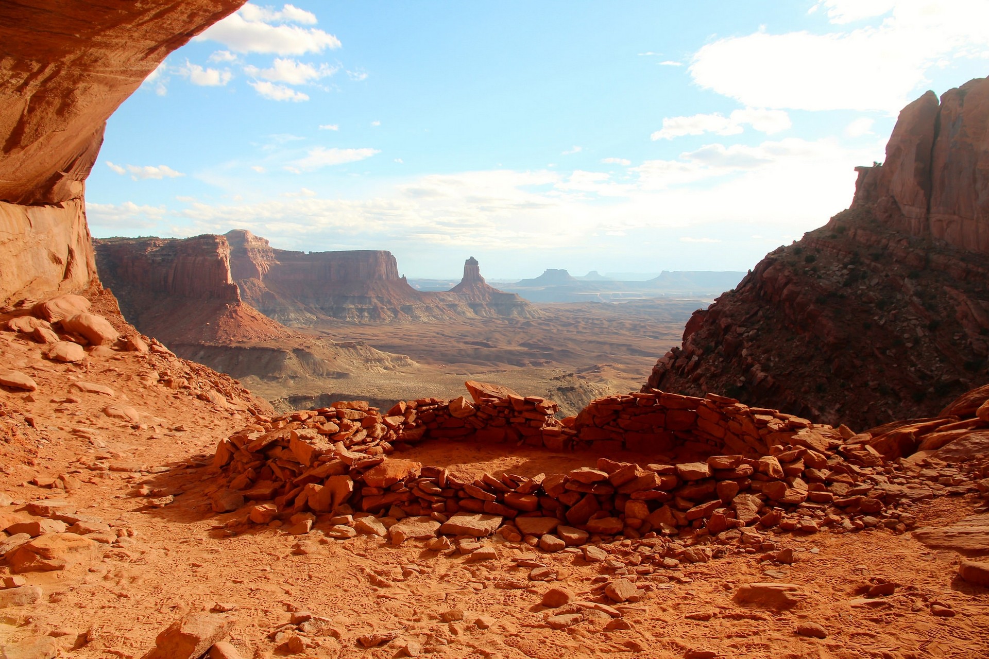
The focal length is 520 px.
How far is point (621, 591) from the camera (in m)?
5.621
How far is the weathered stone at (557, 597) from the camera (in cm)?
562.9
